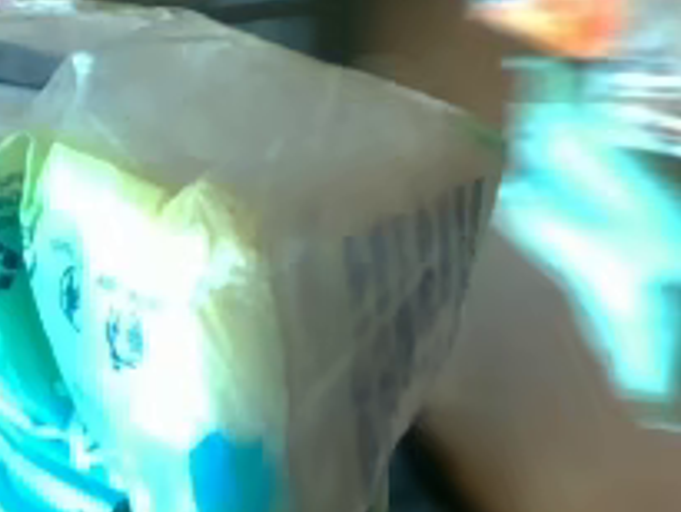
1. Given the packet at x=194, y=304 and the surface at x=496, y=433, return the one closer to the camera.
A: the surface at x=496, y=433 B: the packet at x=194, y=304
B: the packet at x=194, y=304
2. How far does the camera sit from the surface at x=676, y=260?
A: 33.4 centimeters B: 60.3 centimeters
A: 33.4 centimeters
3. How much farther into the scene does the surface at x=636, y=257 lie than the surface at x=64, y=237?
A: 27.8 centimeters B: 51.6 centimeters
A: 27.8 centimeters
4. Which is nearer to us in this shot, the surface at x=111, y=357 or the surface at x=519, y=184?
A: the surface at x=111, y=357 B: the surface at x=519, y=184
A: the surface at x=111, y=357
5. How far is the surface at x=629, y=354 from where the picture was taken?
A: 80.5 centimeters B: 54.6 centimeters C: 37.0 centimeters
C: 37.0 centimeters
6. What's the distance between the surface at x=636, y=257 and the packet at x=194, y=304?
A: 14.8 centimeters B: 30.3 centimeters C: 7.2 centimeters D: 3.5 centimeters
B: 30.3 centimeters
